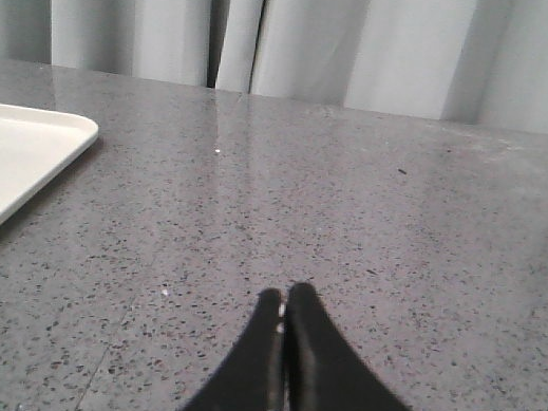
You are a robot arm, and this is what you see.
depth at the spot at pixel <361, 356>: 9 in
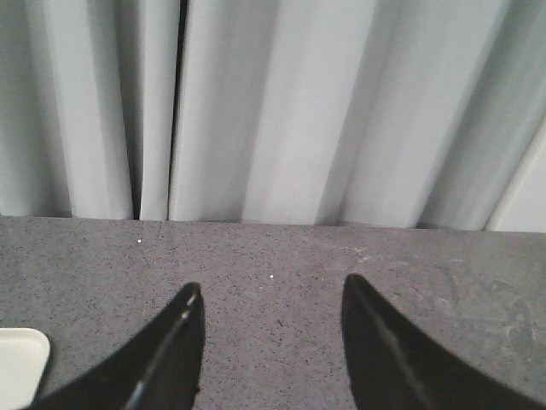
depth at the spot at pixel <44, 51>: 21 in
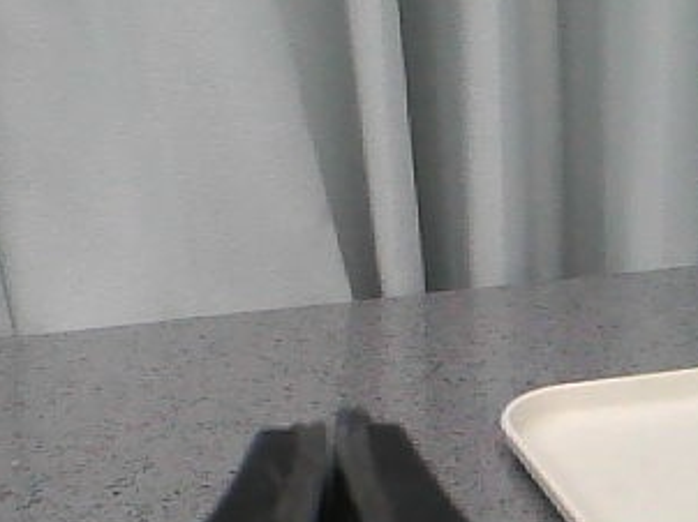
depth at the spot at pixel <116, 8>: 24 in
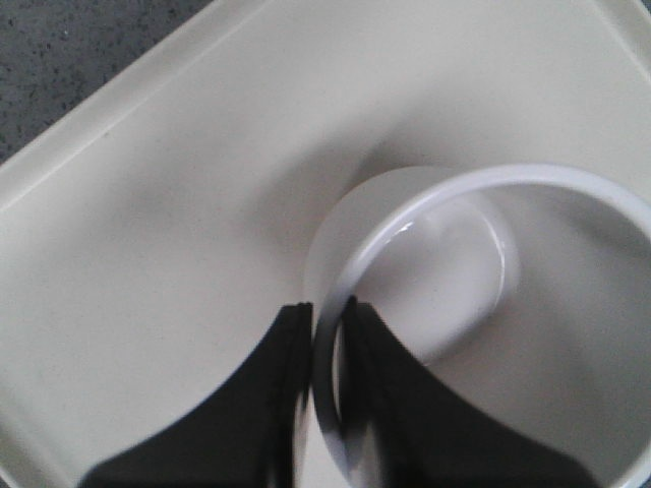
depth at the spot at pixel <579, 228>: 6 in
